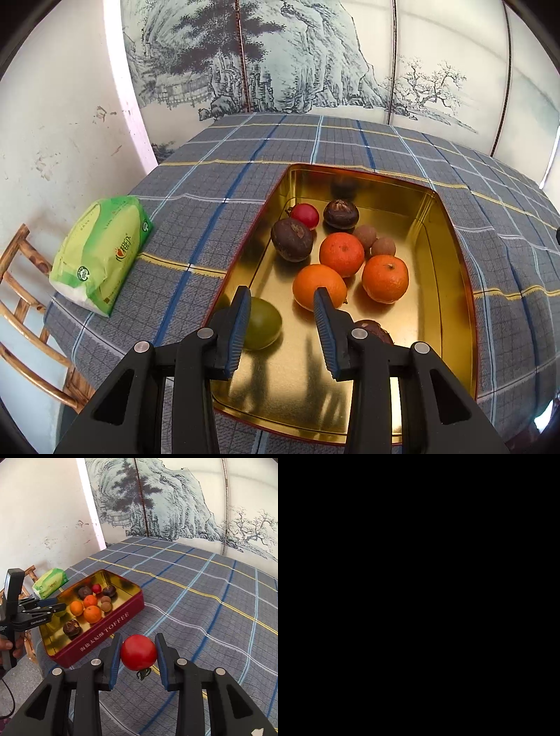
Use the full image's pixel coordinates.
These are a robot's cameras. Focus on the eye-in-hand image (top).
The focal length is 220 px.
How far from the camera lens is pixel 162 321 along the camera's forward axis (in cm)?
16.0

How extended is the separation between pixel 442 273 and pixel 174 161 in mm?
470

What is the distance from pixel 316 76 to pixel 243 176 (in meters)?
0.51

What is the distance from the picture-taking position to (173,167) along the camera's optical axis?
0.36 metres

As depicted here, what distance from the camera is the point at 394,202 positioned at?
0.739ft

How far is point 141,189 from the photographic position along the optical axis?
319 millimetres

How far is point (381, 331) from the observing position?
4.94 inches

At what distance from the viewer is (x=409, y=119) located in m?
0.58

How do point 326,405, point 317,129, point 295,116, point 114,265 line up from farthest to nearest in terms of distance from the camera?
point 295,116 → point 317,129 → point 114,265 → point 326,405

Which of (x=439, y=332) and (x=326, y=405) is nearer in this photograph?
(x=326, y=405)

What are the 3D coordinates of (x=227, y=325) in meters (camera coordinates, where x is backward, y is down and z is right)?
(-0.087, 0.039, -0.023)

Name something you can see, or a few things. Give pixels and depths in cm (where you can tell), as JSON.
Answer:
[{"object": "green fruit", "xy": [264, 328], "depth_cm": 13.2}, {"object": "gold-lined tin", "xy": [451, 266], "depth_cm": 14.5}, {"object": "wooden chair", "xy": [33, 256]}, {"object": "small red fruit", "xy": [305, 216], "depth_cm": 20.7}, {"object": "green packet", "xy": [101, 251], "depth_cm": 15.7}]

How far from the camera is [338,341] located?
75 millimetres

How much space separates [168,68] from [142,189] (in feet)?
1.96

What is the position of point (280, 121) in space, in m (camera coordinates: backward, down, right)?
(-0.514, -0.306, -0.002)

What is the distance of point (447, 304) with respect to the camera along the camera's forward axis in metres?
0.14

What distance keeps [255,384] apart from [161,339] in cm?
8.9

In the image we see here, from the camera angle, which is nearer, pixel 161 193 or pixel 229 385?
pixel 229 385
